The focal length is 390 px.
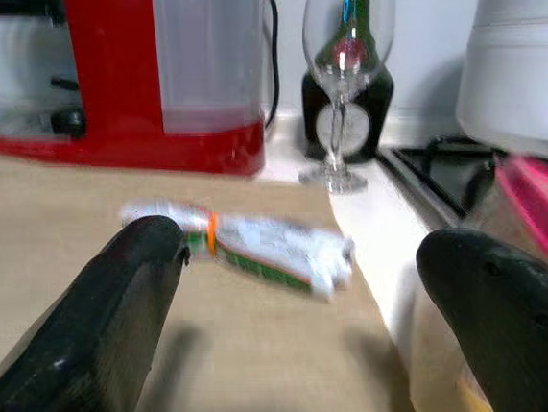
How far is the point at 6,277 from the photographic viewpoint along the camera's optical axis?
0.644 feet

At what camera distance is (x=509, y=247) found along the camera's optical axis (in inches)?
3.08

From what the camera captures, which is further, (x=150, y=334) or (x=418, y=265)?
(x=418, y=265)

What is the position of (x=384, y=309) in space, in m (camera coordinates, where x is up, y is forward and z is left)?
(-0.051, 0.187, -0.054)

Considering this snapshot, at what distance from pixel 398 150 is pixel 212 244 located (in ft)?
1.025

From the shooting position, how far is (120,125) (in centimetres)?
31.2

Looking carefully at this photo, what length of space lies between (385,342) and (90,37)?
290 mm

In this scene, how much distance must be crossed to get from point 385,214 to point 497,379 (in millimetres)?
241

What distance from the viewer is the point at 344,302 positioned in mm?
186

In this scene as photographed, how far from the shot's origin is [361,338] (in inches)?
6.41

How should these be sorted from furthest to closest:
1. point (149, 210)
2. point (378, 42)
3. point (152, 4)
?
1. point (378, 42)
2. point (152, 4)
3. point (149, 210)

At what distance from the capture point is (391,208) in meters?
0.320

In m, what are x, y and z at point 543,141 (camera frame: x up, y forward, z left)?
(0.049, 0.292, -0.206)

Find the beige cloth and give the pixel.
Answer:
[159,366]

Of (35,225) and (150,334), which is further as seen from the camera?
(35,225)

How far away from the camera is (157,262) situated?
0.261 ft

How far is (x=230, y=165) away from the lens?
344 millimetres

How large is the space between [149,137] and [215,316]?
0.631 feet
